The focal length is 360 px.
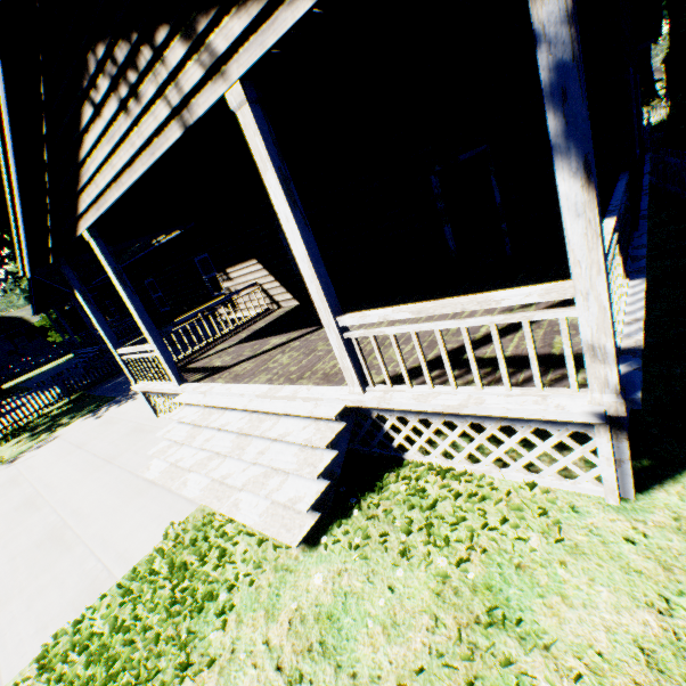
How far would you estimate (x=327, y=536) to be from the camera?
403cm

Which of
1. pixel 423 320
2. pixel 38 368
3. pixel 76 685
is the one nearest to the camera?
pixel 76 685

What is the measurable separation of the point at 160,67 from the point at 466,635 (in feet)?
19.4

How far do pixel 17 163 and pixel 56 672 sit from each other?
23.0ft

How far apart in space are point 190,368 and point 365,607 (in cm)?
745

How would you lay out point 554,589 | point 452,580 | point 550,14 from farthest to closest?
point 452,580 > point 554,589 > point 550,14

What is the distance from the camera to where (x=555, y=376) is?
11.6 ft

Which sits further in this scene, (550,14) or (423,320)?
(423,320)

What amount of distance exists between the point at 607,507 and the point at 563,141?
9.87 ft

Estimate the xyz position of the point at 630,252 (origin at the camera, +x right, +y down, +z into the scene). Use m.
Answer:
(4.16, -1.30, 5.36)

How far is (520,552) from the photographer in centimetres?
313

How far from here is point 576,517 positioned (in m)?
3.23

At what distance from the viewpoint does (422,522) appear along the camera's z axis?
148 inches

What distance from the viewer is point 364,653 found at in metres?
2.83

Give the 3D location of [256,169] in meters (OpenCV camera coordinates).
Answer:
(-1.75, -3.52, 7.47)

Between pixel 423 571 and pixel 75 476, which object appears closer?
pixel 423 571

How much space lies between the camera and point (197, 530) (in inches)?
190

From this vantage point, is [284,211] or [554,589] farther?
[284,211]

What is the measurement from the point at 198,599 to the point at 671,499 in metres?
4.62

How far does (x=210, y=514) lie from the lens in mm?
5080

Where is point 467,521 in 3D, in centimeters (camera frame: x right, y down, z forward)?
(123, 176, 358)

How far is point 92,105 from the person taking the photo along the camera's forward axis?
480 cm

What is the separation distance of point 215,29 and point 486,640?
5.43 meters
